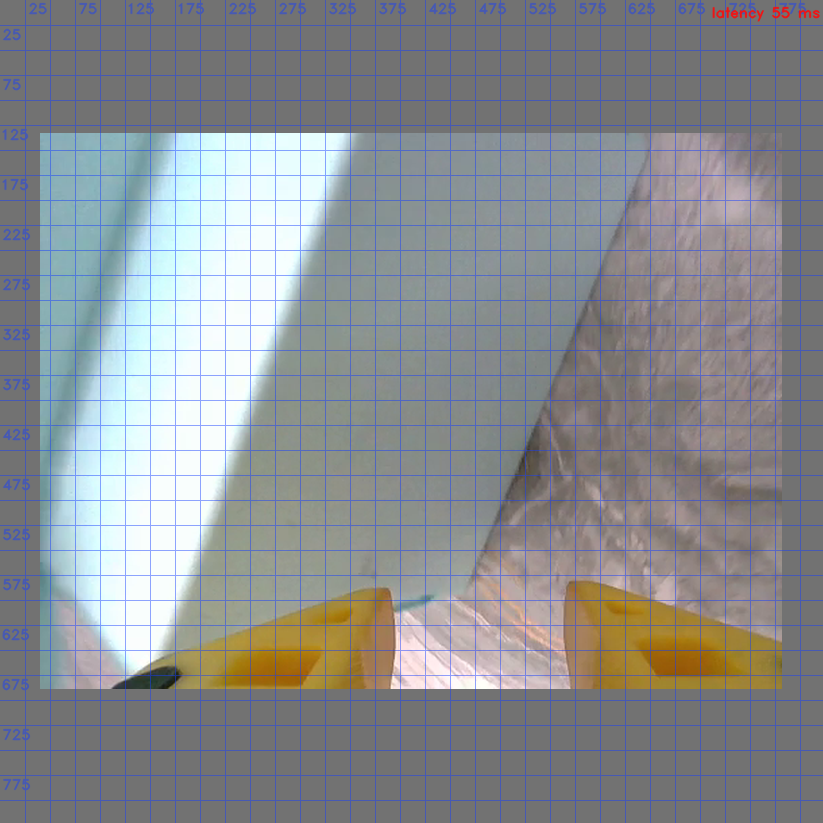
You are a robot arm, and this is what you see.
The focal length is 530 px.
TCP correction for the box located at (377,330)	2 centimeters to the left; 4 centimeters up
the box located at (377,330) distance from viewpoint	10 centimeters
